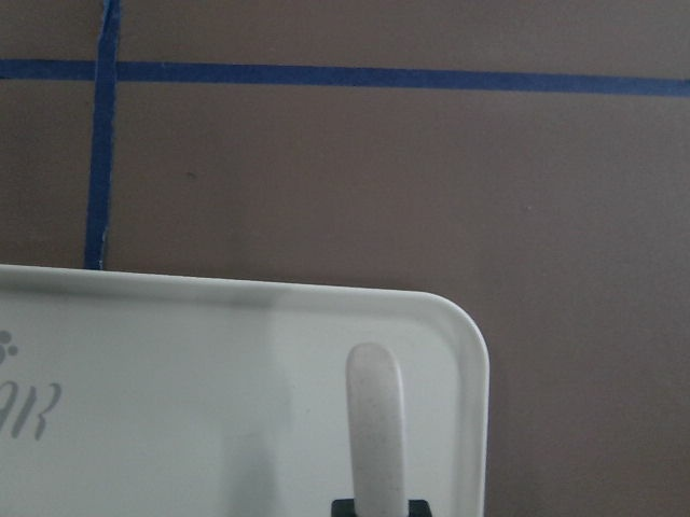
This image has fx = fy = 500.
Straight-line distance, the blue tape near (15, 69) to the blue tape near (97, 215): 3.2 inches.
